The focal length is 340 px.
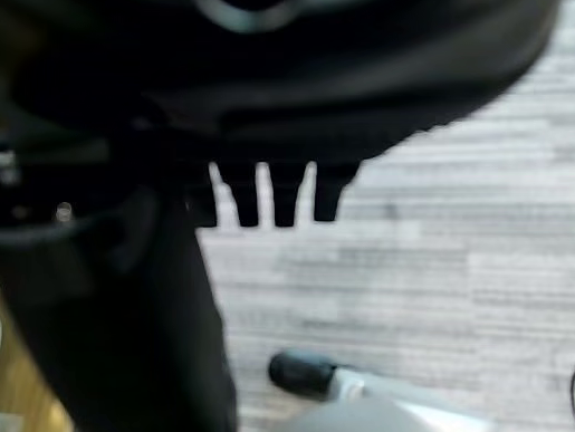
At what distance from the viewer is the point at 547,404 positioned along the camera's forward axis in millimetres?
470

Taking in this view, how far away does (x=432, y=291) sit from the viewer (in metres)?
0.554

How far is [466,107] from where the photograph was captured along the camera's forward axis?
6.2 centimetres

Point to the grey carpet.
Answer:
[461,253]

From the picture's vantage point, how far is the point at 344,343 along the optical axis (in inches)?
21.52

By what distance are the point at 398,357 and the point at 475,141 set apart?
1.401ft

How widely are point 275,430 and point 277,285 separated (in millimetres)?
476

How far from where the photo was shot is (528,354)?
19.64 inches

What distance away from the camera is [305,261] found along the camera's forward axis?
2.002 ft

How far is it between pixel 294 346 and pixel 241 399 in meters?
0.122

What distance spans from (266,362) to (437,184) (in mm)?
442

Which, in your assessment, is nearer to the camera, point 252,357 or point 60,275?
point 60,275

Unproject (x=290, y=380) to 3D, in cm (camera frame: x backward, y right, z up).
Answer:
(-50.8, 0.5, -25.4)

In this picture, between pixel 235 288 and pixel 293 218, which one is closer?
pixel 293 218

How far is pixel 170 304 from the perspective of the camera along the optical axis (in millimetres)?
66

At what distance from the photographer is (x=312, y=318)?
570 millimetres

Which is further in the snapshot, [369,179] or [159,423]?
[369,179]

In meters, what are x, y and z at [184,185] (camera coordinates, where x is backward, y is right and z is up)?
(-0.073, -0.022, 0.007)
